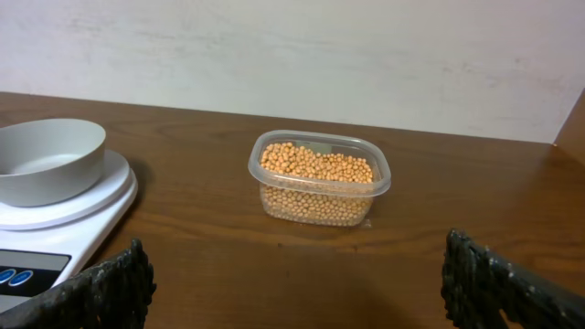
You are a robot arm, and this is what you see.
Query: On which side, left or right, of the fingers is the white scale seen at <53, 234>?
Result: Pretty sure it's left.
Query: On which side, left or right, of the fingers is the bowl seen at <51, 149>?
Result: Pretty sure it's left.
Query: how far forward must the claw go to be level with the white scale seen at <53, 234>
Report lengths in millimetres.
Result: Roughly 150 mm.
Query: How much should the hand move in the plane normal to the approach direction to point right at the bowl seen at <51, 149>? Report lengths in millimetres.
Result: In gripper coordinates, pointing the fingers straight at the bowl seen at <51, 149> calls for a shift of 280 mm to the left and 57 mm down.
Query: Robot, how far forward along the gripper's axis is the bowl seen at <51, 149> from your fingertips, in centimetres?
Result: Estimated 24.4 cm.
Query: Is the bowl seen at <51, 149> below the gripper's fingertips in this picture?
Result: No.
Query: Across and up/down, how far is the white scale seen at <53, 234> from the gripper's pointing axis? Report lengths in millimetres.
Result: The gripper should go 224 mm to the left and 105 mm down.
